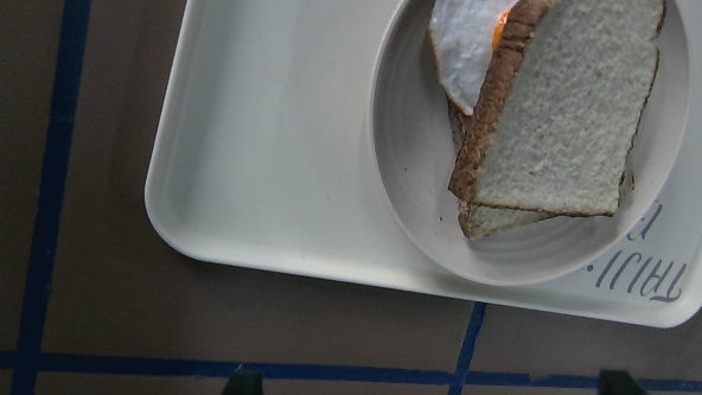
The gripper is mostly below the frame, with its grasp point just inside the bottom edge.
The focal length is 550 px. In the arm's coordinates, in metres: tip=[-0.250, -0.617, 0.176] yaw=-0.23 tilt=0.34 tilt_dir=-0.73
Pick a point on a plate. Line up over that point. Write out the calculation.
Plate: pixel (409, 127)
Going straight down, the gripper lands at: (323, 224)
Error right in the image ≈ 0.046 m
Error up in the image ≈ 0.052 m
Image right, in the arm's axes = (cos(yaw), sin(yaw)) = (cos(-0.23), sin(-0.23)) = (0.974, -0.228)
Image up, in the arm's axes = (-sin(yaw), cos(yaw)) = (0.228, 0.974)
Move = error right × image right + error up × image up = 0.046 × (0.974, -0.228) + 0.052 × (0.228, 0.974) = (0.057, 0.040) m
Goal = tip + move = (-0.250, -0.617) + (0.057, 0.040) = (-0.193, -0.577) m
Length of the move = √(0.057² + 0.040²) = 0.070 m
Lined up before the move (within 0.02 m)? 0.070 ≥ 0.02, so no
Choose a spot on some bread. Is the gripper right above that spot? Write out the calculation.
Bread: pixel (570, 76)
Going straight down, the gripper lands at: (323, 224)
Error right in the image ≈ 0.111 m
Error up in the image ≈ 0.078 m
Image right, in the arm's axes = (cos(yaw), sin(yaw)) = (cos(-0.23), sin(-0.23)) = (0.974, -0.228)
Image up, in the arm's axes = (-sin(yaw), cos(yaw)) = (0.228, 0.974)
Move = error right × image right + error up × image up = 0.111 × (0.974, -0.228) + 0.078 × (0.228, 0.974) = (0.126, 0.051) m
Goal = tip + move = (-0.250, -0.617) + (0.126, 0.051) = (-0.124, -0.566) m
Length of the move = √(0.126² + 0.051²) = 0.136 m
Lined up (within 0.02 m)? 0.136 ≥ 0.02, so no
